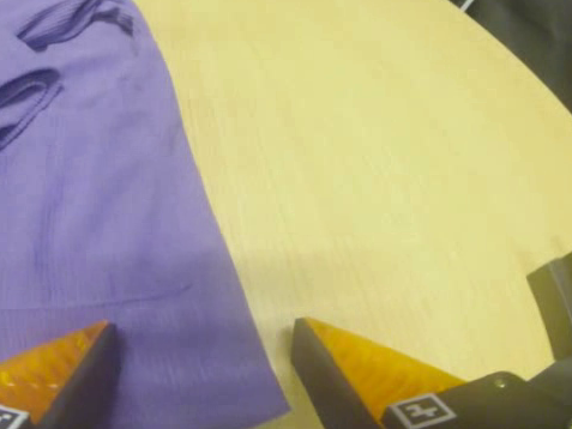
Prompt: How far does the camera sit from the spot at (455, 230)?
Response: 21.6cm.

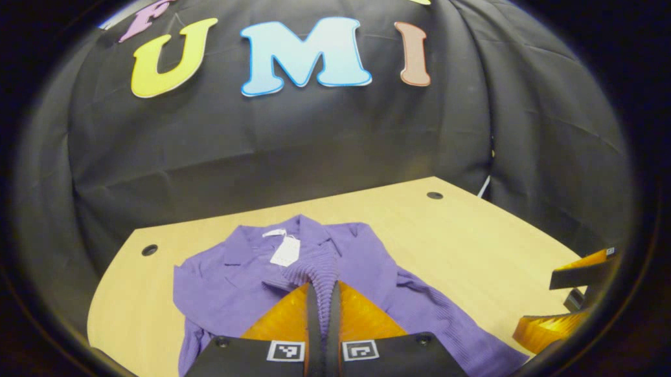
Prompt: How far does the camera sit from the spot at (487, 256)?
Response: 34.7cm.

